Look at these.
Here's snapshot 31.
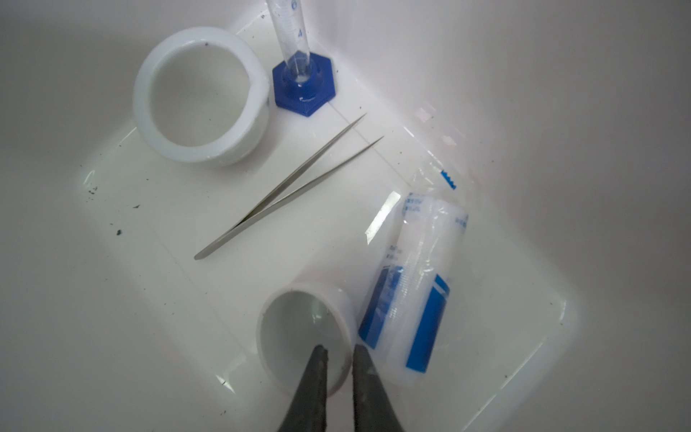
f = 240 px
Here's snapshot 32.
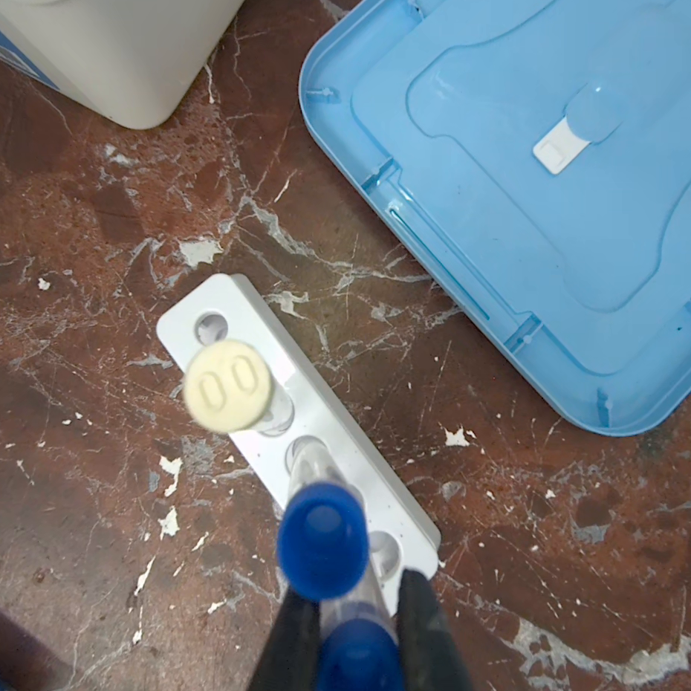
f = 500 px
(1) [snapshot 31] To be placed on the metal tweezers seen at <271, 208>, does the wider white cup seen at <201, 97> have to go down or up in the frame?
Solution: Down
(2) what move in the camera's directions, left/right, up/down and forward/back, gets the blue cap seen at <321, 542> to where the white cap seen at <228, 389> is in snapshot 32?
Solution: 1.6 cm left, 2.3 cm up, 0.4 cm forward
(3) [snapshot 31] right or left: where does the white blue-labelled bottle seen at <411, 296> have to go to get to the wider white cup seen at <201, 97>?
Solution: Left
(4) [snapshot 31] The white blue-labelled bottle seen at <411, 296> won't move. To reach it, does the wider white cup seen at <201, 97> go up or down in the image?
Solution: Down
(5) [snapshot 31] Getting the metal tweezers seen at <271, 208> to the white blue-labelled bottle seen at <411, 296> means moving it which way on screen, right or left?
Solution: Right
